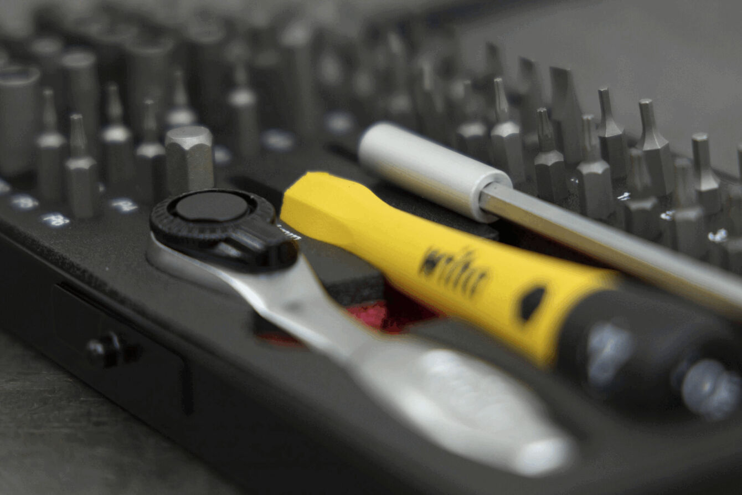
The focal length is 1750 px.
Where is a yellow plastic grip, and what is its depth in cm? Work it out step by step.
Position in the image: (447, 264)
Edge pixels: (284, 195), (566, 314)
Size in the image = √((566 - 284)² + (314 - 195)²) = 306 px
Physical size ≈ 5.2 cm
Distance = focal length · physical size / size in the image = 1750 · 5.2 / 306 = 29.7 cm
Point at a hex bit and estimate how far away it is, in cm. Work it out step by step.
Position in the image: (50, 153)
Edge pixels: (49, 87), (52, 202)
Size in the image = √((52 - 49)² + (202 - 87)²) = 115 px
Physical size ≈ 2.3 cm
Distance = focal length · physical size / size in the image = 1750 · 2.3 / 115 = 35.0 cm
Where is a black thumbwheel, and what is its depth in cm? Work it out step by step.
Position in the image: (223, 229)
Edge pixels: (152, 211), (298, 248)
Size in the image = √((298 - 152)² + (248 - 211)²) = 151 px
Physical size ≈ 2.6 cm
Distance = focal length · physical size / size in the image = 1750 · 2.6 / 151 = 30.1 cm
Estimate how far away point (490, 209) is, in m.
0.325
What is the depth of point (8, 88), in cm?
35.9
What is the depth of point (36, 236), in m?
0.327
